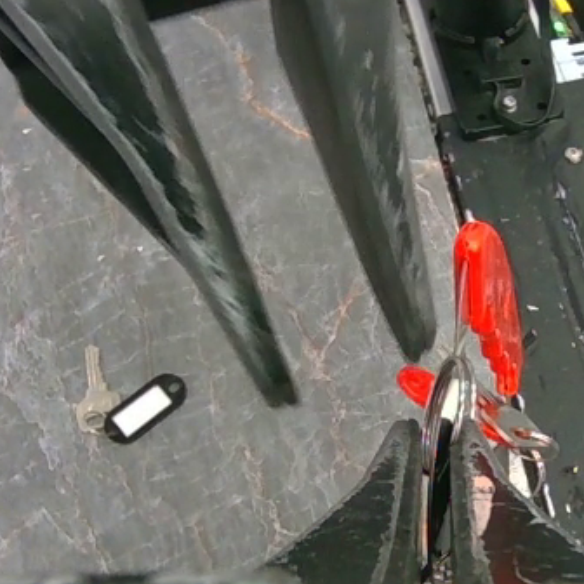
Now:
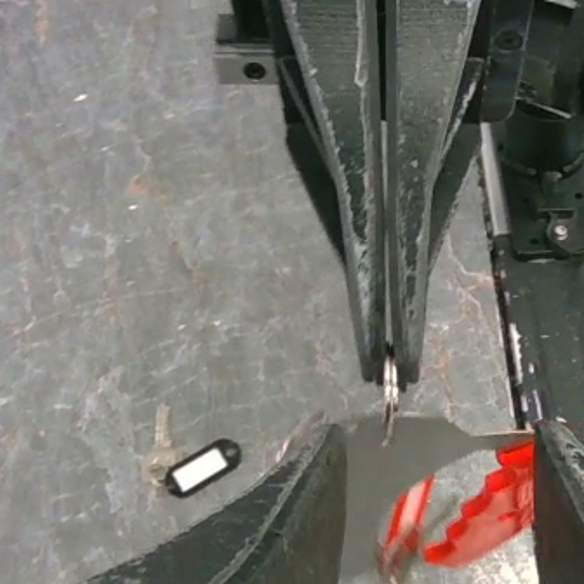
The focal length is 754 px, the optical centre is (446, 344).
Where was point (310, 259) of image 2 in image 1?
[235, 166]
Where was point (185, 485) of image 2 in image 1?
[128, 430]
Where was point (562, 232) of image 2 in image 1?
[511, 103]
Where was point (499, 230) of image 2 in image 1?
[442, 110]
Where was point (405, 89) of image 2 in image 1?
moved
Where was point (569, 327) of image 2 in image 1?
[530, 207]
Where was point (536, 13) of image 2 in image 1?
out of view
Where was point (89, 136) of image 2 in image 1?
out of view
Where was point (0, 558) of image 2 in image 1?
out of view
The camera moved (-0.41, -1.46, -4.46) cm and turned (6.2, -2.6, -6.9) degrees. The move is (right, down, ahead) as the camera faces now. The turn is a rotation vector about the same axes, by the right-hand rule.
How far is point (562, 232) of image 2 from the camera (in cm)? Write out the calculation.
Match in image 1: (511, 103)
Lens distortion: small
Corrected for the turn = (511, 103) rotated by (-6.2, 2.6, 6.9) degrees = (566, 200)
Shift in y = 200 - 232 = -32 px
Pixels from centre = 200 - 344 = -144 px
Depth = (focal length × move down - pixels from centre × move ahead) / shift = (754 × (-1.46) - (-144) × (-4.46)) / (-32) = (-1100.84 - 642.24) / (-32) = -1743.08 / (-32) = 54.5 cm
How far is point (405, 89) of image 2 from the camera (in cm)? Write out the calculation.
Match in image 1: it moved, so can't triangulate
Depth by eye ≈ 14.2 cm
